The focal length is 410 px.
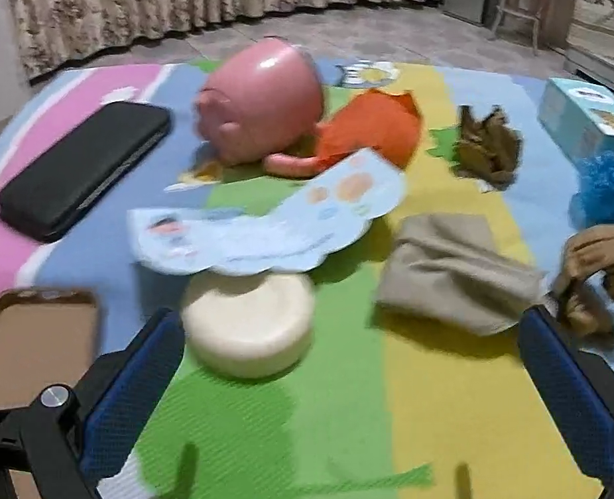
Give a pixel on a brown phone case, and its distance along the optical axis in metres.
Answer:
(31, 359), 0.163 metres

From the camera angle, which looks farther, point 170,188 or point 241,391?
point 170,188

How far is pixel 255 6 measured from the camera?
81.52 inches

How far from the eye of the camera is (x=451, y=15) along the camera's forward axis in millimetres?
2398

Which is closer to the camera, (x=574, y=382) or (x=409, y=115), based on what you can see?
(x=574, y=382)

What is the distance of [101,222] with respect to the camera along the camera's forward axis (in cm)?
23.4

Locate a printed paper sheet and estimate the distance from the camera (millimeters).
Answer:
(270,217), 225 millimeters

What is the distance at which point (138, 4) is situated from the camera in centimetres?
171.6

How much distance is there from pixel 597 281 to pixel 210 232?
217mm

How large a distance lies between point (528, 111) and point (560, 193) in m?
0.132

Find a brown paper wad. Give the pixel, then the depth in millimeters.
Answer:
(605, 246), 159 millimeters

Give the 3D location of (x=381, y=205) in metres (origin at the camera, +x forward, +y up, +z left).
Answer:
(0.204, 0.022, -0.038)

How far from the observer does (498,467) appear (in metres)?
0.135

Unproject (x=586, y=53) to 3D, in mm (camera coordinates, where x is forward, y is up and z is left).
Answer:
(1578, 985, -1443)

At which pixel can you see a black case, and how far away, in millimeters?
[87,167], 255 millimeters

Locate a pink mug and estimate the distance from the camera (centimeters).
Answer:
[260,107], 24.2 centimeters

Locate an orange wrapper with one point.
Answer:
(371, 127)

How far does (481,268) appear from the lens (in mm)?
172

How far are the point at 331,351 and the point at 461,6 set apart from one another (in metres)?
2.890

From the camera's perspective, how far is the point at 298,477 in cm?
13.9

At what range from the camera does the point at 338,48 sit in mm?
1802

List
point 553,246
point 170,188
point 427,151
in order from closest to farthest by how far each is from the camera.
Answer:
point 553,246, point 170,188, point 427,151

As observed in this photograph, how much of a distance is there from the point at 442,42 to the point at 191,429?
225.6 cm
